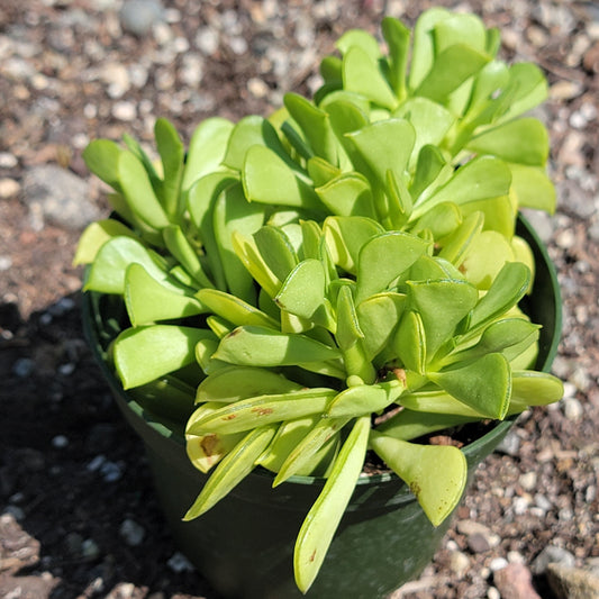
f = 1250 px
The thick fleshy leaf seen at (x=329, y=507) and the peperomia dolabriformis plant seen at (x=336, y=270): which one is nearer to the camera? The thick fleshy leaf, I think.
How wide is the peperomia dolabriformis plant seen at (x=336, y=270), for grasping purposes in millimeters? Somewhere near 112 mm.
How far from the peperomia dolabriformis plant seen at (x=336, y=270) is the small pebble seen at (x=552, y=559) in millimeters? Estimated: 132 mm.
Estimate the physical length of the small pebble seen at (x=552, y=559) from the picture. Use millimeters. I'd guess 13 mm.
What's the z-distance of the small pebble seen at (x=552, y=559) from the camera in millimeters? The small pebble seen at (x=552, y=559) sits about 389 mm away.
